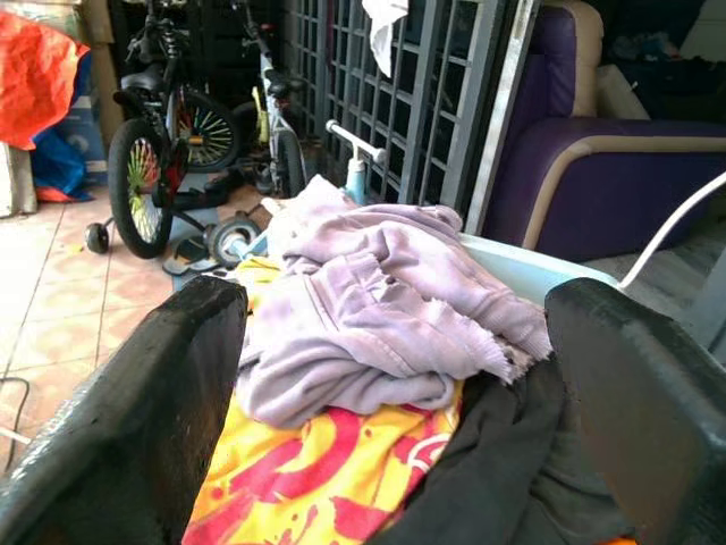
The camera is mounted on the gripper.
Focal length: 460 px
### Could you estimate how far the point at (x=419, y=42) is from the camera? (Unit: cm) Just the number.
123.8

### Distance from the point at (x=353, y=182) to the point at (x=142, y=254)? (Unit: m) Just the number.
0.671

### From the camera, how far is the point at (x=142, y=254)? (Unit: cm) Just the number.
137.8

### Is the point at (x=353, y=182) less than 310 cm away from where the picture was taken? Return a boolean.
true

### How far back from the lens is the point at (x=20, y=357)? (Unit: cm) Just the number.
111.0

